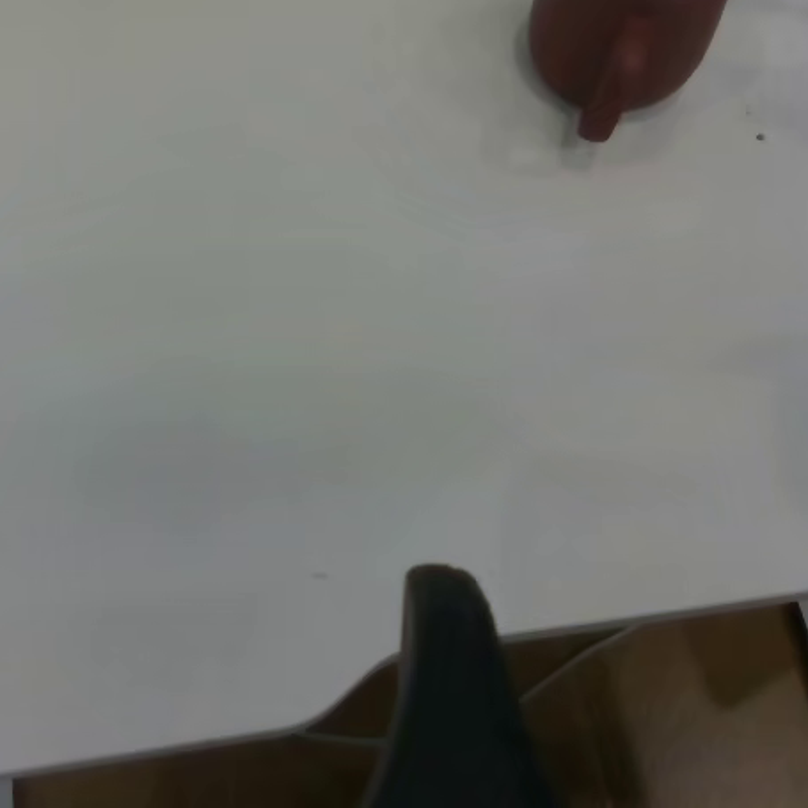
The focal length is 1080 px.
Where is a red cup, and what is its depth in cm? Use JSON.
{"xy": [631, 27], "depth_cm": 51.1}
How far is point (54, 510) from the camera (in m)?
0.477
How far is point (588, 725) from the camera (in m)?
1.294
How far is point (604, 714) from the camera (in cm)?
130.0
